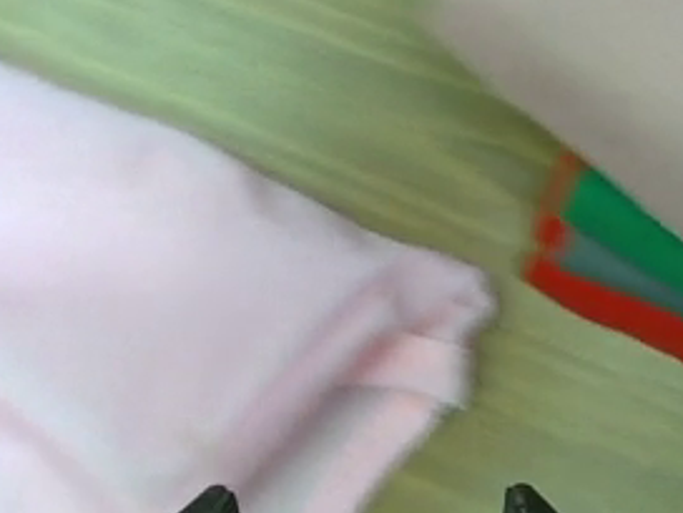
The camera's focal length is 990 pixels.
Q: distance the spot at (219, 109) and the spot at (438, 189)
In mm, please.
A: About 55 mm
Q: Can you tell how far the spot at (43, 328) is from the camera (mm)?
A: About 250 mm
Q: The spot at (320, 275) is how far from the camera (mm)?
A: About 241 mm
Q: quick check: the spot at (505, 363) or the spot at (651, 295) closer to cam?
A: The spot at (651, 295)
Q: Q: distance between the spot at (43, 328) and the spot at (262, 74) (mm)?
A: About 83 mm
